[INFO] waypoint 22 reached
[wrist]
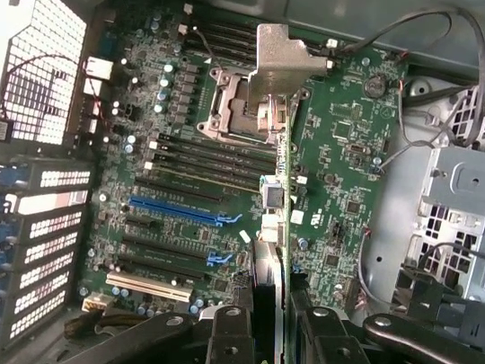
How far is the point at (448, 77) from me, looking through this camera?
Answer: The scene depth at the point at (448, 77) is 36.9 cm.
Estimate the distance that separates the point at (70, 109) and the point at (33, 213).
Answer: The distance from the point at (70, 109) to the point at (33, 213) is 10.6 cm.
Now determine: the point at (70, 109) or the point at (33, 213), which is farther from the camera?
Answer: From the camera's viewpoint, the farther of the point at (70, 109) and the point at (33, 213) is the point at (70, 109).
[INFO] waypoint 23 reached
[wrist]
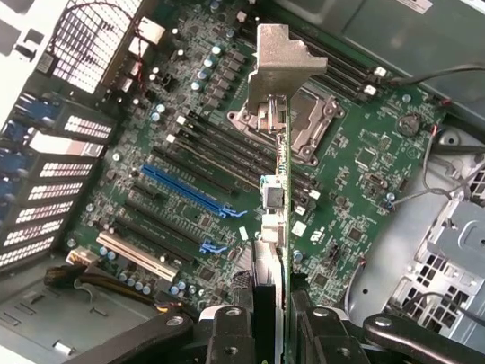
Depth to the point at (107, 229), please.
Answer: The point at (107, 229) appears at a camera distance of 36.0 cm.
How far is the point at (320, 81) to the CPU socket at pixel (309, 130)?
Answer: The vector from the point at (320, 81) to the CPU socket at pixel (309, 130) has a length of 5.1 cm.
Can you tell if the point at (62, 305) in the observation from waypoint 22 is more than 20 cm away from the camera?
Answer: yep
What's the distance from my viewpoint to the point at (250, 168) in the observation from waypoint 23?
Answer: Measured from the camera, the point at (250, 168) in the observation from waypoint 23 is 35.6 cm away.
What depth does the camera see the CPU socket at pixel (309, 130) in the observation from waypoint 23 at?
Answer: The image puts the CPU socket at pixel (309, 130) in the observation from waypoint 23 at a depth of 35.3 cm.
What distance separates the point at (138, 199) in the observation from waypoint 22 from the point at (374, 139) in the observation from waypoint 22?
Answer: A string stretched from the point at (138, 199) in the observation from waypoint 22 to the point at (374, 139) in the observation from waypoint 22 would measure 24.7 cm.
